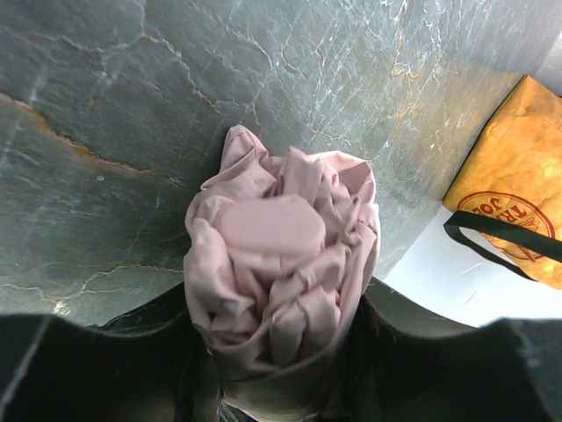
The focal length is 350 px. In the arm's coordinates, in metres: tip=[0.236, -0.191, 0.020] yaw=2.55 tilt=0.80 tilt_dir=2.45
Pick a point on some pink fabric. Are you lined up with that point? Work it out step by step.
Pink fabric: pixel (276, 286)
Where the gripper would land if lowered straight down: (253, 233)
Offset right in the image ~ -0.030 m, ignoring height (the point only appears right of the landing spot because of the viewpoint)
Offset up in the image ~ 0.061 m, ignoring height (the point only appears below the landing spot because of the viewpoint)
Image right, in the arm's axes = (cos(yaw), sin(yaw)) = (cos(2.55), sin(2.55)) = (-0.830, 0.558)
Image up, in the arm's axes = (-sin(yaw), cos(yaw)) = (-0.558, -0.830)
Move = offset right * image right + offset up * image up = -0.030 * (-0.830, 0.558) + 0.061 * (-0.558, -0.830) = (-0.009, -0.067) m
Goal = tip + move = (0.236, -0.191) + (-0.009, -0.067) = (0.227, -0.258) m
Length of the move = sqrt((-0.009)**2 + (-0.067)**2) = 0.068 m
Lined up (within 0.02 m)? 0.068 >= 0.02, so no
